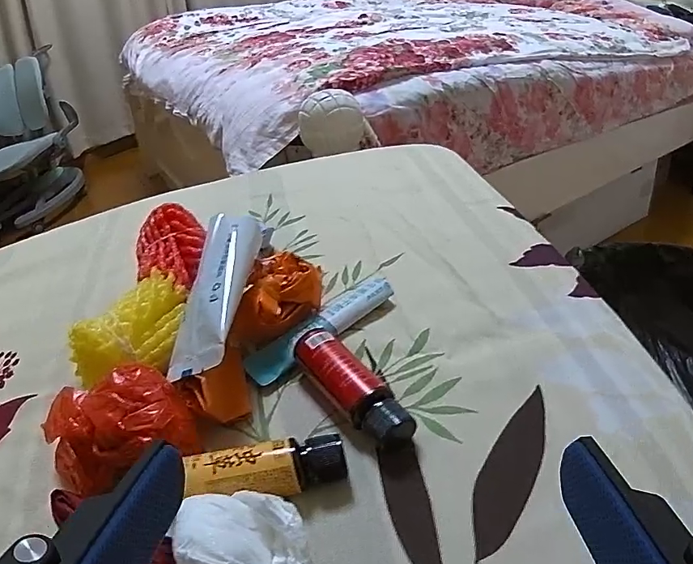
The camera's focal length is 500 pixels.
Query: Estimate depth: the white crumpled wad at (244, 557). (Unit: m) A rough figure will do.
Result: 0.14 m
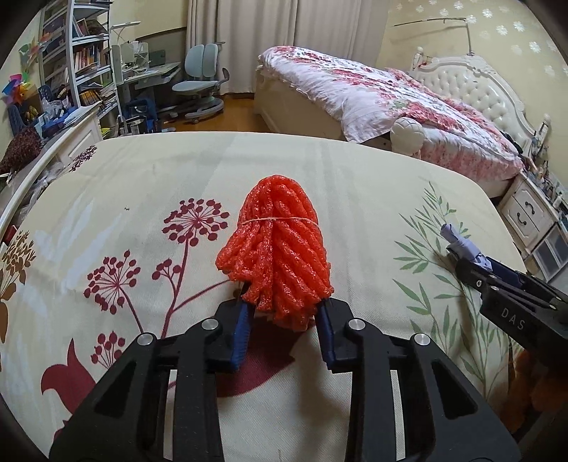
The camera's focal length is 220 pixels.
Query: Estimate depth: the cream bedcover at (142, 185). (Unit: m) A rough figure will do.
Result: 0.20 m
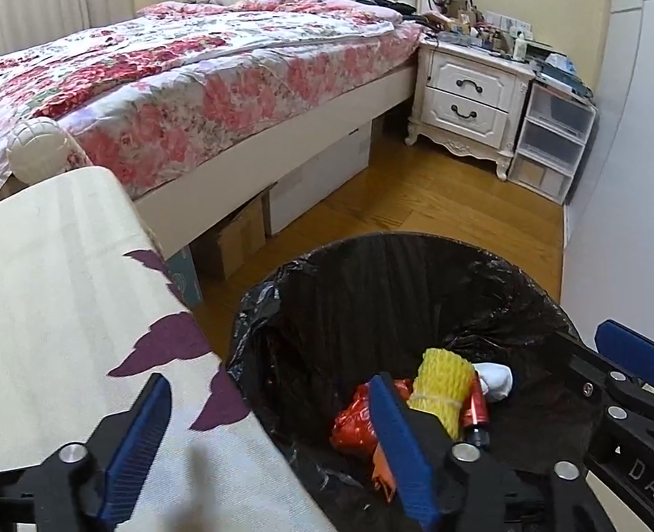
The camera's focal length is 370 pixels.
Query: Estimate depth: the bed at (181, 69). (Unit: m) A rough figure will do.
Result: 0.61 m
